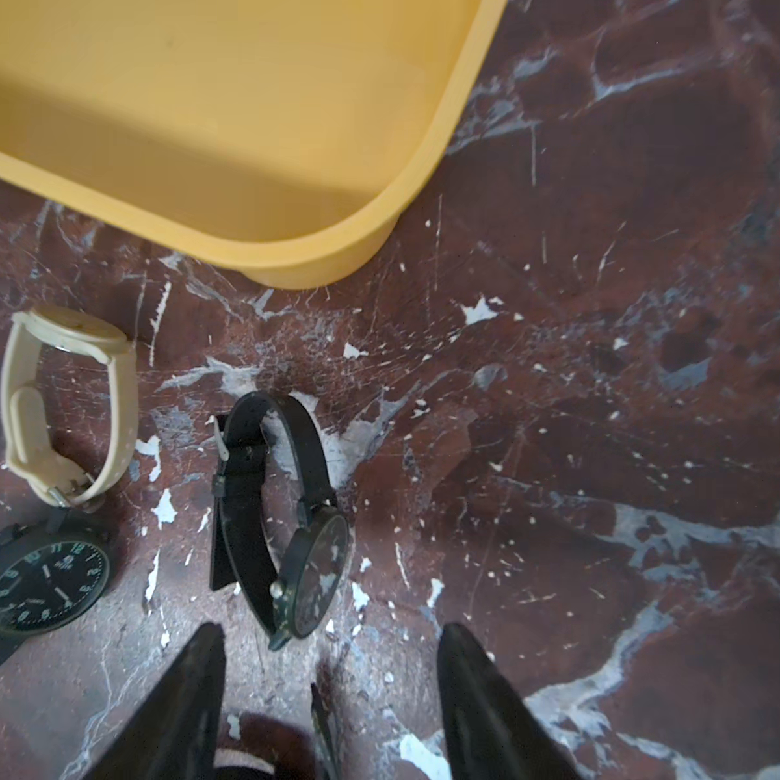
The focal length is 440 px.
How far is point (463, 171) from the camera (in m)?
0.171
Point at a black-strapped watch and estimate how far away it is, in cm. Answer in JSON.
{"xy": [287, 597], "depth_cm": 13.0}
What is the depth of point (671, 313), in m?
0.162
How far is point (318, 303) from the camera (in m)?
0.174
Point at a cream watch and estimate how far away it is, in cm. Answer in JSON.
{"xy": [53, 326], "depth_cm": 14.7}
